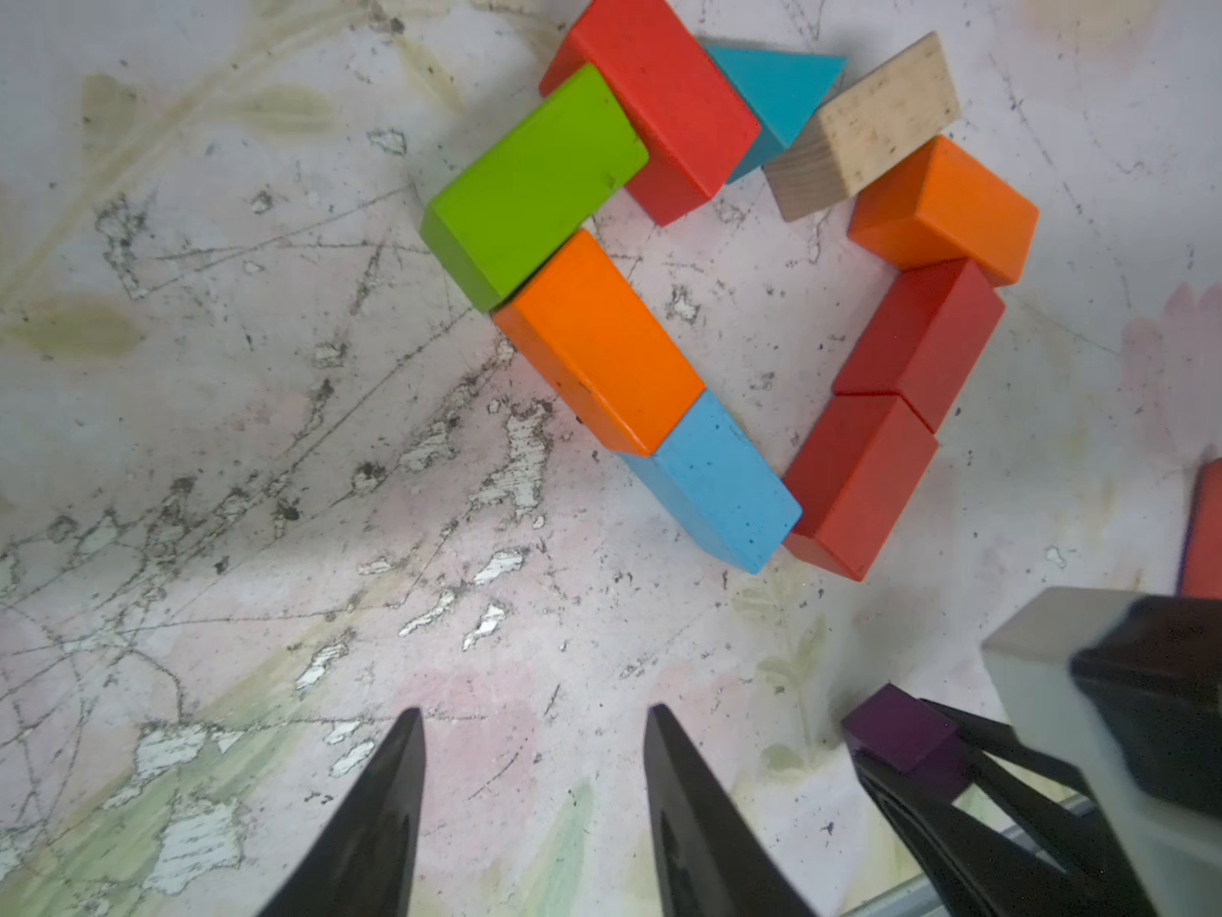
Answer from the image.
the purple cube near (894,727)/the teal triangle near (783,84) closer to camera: teal triangle
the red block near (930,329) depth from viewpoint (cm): 18.9
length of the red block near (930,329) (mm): 58
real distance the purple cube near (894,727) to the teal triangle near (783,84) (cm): 22.4
